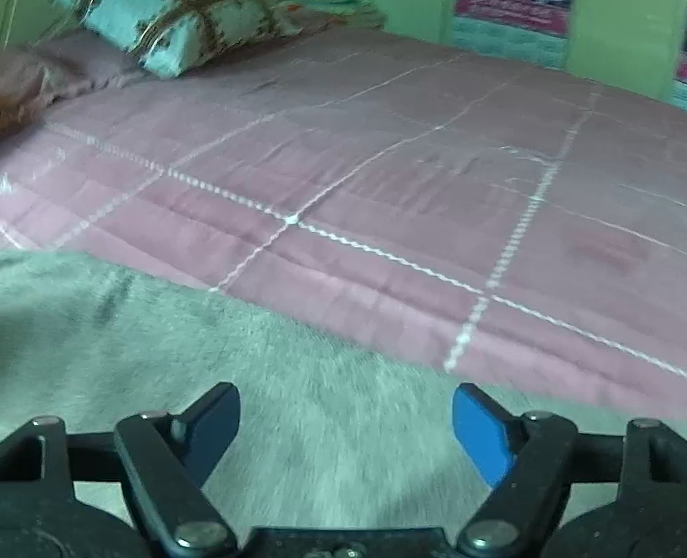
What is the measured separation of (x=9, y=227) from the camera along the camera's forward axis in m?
0.356

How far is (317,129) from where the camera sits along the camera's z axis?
509 mm

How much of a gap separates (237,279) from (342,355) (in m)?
0.093

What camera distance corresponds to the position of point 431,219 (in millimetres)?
373

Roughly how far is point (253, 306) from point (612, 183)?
1.299 ft

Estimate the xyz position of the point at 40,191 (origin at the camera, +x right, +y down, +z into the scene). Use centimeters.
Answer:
(-28.9, -8.3, 40.3)

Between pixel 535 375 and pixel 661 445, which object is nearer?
pixel 661 445

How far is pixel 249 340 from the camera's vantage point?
0.866 feet

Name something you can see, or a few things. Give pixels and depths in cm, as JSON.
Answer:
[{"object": "pants", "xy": [95, 349], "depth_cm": 24.8}]

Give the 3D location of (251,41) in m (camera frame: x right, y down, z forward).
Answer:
(-0.176, -0.452, 0.854)

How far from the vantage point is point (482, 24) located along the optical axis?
141.9cm

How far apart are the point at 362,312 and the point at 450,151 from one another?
26.1cm

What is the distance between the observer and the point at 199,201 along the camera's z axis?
1.257 ft

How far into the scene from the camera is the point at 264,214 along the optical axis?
0.371 metres

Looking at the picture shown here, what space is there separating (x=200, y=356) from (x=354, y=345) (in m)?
0.082

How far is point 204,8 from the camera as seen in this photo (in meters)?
0.737

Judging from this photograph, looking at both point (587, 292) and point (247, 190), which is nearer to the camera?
point (587, 292)

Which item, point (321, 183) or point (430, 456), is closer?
point (430, 456)
